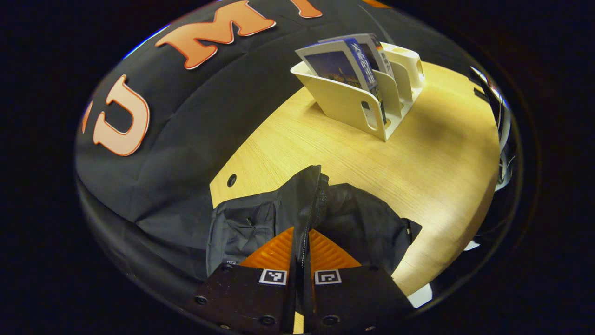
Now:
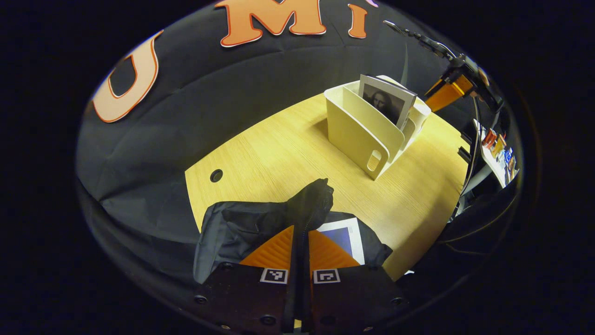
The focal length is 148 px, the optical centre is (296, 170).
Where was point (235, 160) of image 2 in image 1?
[245, 162]
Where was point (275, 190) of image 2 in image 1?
[278, 180]
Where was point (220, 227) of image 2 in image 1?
[224, 226]
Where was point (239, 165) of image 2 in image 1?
[248, 165]
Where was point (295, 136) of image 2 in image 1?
[294, 123]
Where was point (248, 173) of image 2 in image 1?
[256, 170]
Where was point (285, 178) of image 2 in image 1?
[288, 165]
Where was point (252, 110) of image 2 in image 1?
[248, 113]
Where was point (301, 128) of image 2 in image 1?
[299, 114]
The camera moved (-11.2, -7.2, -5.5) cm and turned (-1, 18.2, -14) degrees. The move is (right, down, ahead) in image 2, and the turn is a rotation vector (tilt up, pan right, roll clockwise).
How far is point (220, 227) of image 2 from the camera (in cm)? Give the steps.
Same point in image 1: (224, 226)
Lens distortion: too large to triangulate
Depth ≈ 30.1 cm
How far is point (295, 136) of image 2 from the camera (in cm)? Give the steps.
Same point in image 1: (294, 123)
Lens distortion: too large to triangulate
Depth ≈ 53.1 cm
